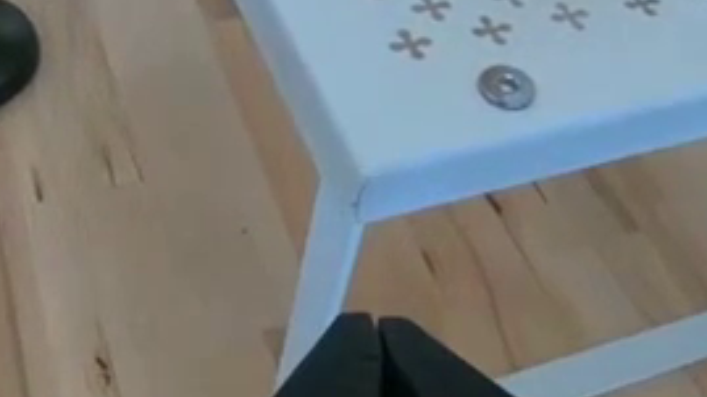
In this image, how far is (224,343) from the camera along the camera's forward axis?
0.275 m

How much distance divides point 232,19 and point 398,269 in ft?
0.456

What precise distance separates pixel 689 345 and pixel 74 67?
0.252m

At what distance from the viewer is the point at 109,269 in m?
0.284

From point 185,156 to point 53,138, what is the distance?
50 mm

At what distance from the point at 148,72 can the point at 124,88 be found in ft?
0.042

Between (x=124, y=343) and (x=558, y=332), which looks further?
(x=558, y=332)

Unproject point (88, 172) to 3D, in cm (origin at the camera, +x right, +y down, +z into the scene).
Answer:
(-9.7, -1.0, 30.8)

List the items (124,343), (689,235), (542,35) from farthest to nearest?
(689,235)
(124,343)
(542,35)

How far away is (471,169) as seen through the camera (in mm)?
136

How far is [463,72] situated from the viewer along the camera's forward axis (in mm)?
143

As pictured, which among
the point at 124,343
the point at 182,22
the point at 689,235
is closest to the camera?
the point at 124,343

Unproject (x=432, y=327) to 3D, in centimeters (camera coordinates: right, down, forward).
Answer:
(2.6, 4.3, 29.2)

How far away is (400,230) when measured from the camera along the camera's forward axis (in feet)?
1.030

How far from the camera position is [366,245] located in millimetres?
308

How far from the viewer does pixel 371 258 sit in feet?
1.000

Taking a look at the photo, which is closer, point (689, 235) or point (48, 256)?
point (48, 256)

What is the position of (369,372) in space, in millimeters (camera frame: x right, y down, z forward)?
(1, 18, 88)

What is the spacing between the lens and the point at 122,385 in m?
0.261

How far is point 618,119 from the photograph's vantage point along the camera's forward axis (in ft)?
0.476

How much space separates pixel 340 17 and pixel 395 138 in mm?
28

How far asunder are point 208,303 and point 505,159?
0.166 meters

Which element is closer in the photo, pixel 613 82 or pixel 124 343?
pixel 613 82
